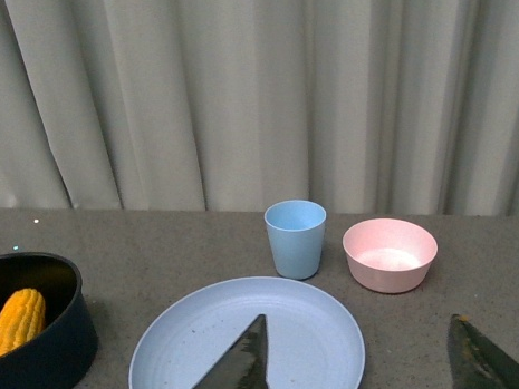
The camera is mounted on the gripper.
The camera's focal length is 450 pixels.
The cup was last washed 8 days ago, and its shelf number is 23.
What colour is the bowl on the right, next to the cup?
Pink

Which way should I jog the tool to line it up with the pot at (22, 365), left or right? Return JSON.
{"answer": "left"}

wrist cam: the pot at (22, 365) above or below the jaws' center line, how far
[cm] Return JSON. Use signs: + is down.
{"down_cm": 21.9}

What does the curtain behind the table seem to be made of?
Fabric

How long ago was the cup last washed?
8 days ago

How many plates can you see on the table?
There is one plate on the table.

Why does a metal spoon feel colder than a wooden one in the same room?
Metal conducts heat away from your hand faster than wood does.

